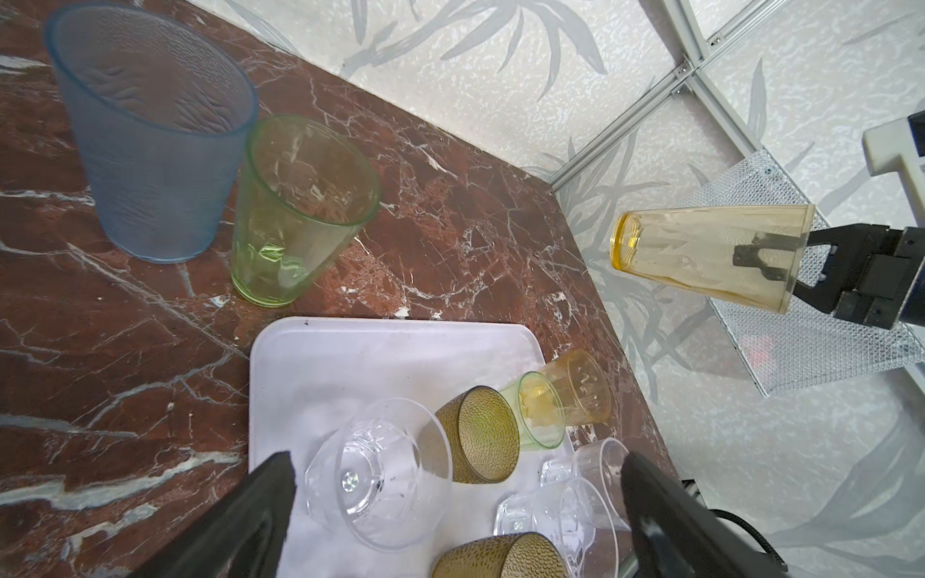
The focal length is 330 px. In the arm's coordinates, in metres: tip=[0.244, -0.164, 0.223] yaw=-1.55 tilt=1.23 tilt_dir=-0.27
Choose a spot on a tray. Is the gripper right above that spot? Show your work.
Tray: pixel (325, 366)
Where the gripper would land: (268, 520)
Offset right in the picture ≈ 0.010 m
Offset up in the picture ≈ 0.110 m
Picture right, in the arm's axes = (cos(yaw), sin(yaw)) = (cos(-1.55), sin(-1.55)) = (0.021, -1.000)
Picture up, in the arm's axes = (-sin(yaw), cos(yaw)) = (1.000, 0.021)
Move = offset right · picture right + offset up · picture up = 0.010 · (0.021, -1.000) + 0.110 · (1.000, 0.021) = (0.110, -0.008) m
Target = tip + move = (0.244, -0.164) + (0.110, -0.008) = (0.354, -0.172) m
Length of the move = √(0.110² + (-0.008)²) = 0.110 m
Lined up (within 0.02 m)? 0.110 ≥ 0.02, so no
